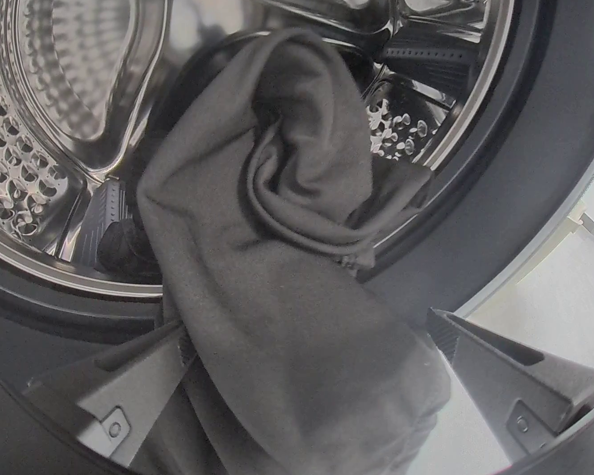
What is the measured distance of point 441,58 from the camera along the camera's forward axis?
0.152m

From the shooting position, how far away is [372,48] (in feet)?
0.808

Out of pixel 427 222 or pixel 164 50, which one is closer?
pixel 427 222

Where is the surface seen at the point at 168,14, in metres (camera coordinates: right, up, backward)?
(-0.128, 0.201, -0.139)

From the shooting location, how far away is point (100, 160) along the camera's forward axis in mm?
234

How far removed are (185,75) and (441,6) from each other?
0.293 metres

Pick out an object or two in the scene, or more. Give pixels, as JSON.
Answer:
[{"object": "steel drum", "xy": [64, 34]}, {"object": "garment", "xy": [286, 284]}]

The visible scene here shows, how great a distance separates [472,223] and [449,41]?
0.624ft

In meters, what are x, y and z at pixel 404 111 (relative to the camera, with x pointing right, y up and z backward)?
(0.139, 0.160, -0.252)

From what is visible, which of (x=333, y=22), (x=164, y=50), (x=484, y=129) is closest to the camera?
(x=484, y=129)

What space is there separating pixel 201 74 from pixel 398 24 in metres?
0.270

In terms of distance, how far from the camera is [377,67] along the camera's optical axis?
0.271 metres

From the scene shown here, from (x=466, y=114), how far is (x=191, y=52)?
0.248 meters

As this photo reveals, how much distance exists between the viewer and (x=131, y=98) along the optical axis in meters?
0.193

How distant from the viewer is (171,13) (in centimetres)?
13.9

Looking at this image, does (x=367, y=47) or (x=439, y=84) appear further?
(x=367, y=47)

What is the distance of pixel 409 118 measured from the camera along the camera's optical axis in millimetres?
246

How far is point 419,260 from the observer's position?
0.437 ft
